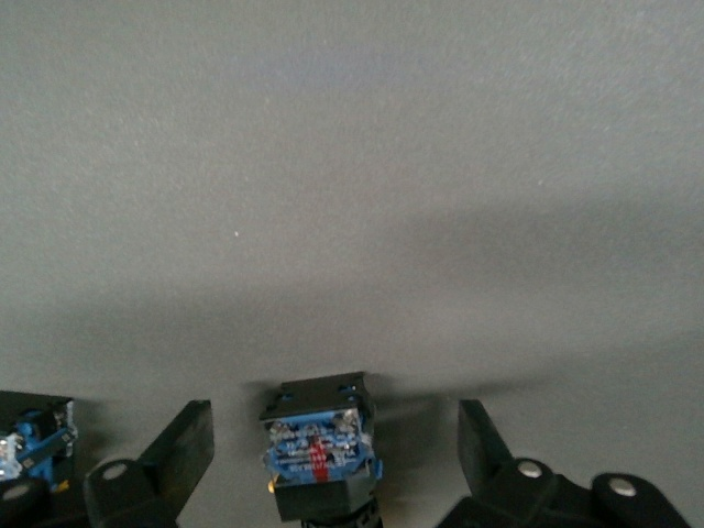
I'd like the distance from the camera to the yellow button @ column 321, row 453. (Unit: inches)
5.6in
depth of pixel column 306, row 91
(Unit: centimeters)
15.0cm
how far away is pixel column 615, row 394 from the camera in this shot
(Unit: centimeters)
16.0cm
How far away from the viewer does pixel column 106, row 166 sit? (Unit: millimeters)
159mm
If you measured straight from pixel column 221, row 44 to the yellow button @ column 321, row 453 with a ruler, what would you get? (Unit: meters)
0.146m
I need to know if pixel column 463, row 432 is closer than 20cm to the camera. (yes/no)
yes
